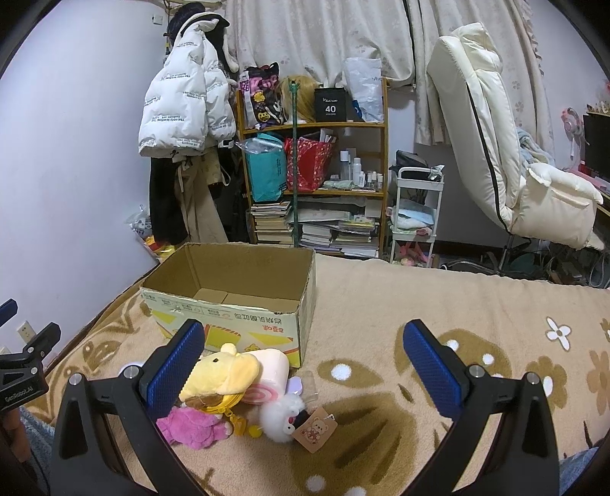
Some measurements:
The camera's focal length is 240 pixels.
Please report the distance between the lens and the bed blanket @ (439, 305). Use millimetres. Maybe 383 mm.
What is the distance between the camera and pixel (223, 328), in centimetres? I'd say 27.9 cm.
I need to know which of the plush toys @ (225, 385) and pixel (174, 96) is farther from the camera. Pixel (174, 96) lies farther out.
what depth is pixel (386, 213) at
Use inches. Its depth is about 40.5 in.
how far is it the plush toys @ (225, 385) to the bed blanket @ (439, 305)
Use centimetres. It's about 38.1 cm.
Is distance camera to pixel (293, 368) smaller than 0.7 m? Yes.
